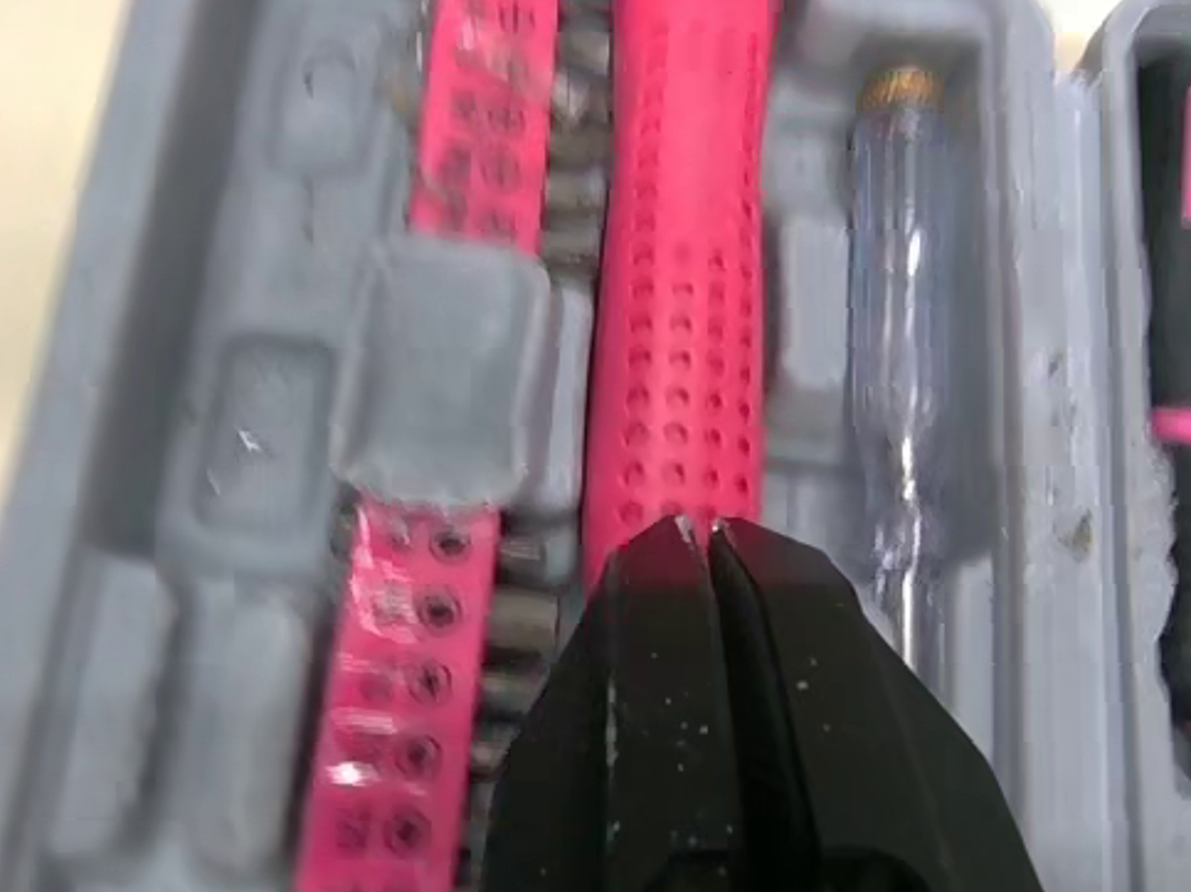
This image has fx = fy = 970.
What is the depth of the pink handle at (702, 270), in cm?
12.7
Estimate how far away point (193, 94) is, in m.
0.12
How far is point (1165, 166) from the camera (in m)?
0.13
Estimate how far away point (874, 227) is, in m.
0.13
